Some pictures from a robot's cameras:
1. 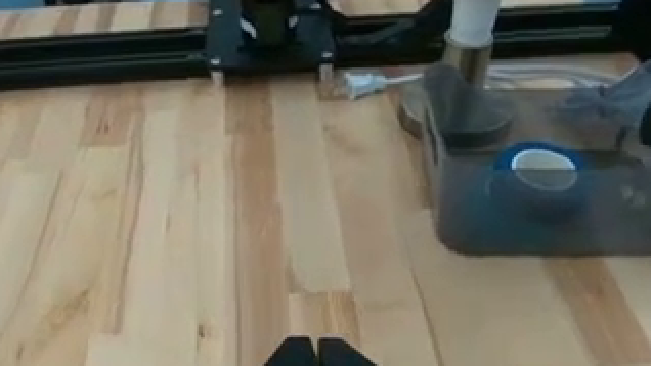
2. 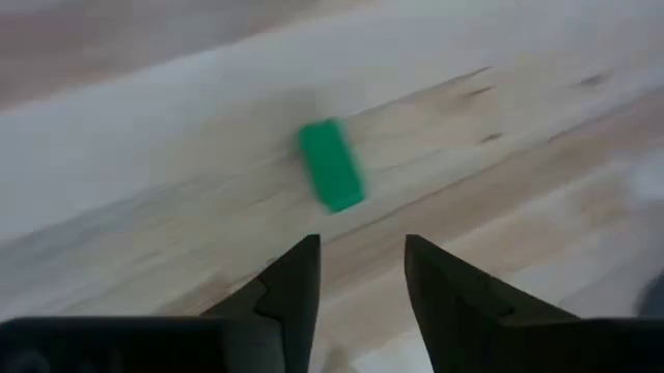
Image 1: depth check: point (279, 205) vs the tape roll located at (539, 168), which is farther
Probably point (279, 205).
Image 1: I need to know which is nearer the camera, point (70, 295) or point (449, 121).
Point (70, 295), by the look of it.
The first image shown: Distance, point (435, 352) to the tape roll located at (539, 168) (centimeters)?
Around 13.3 centimetres.
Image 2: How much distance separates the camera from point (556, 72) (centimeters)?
I'd say 18.6 centimetres.
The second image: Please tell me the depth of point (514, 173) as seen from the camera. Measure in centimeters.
Roughly 19.5 centimetres.
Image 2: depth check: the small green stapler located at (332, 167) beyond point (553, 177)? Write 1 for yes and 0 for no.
0
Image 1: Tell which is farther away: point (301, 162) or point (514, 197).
Point (301, 162) is deeper.
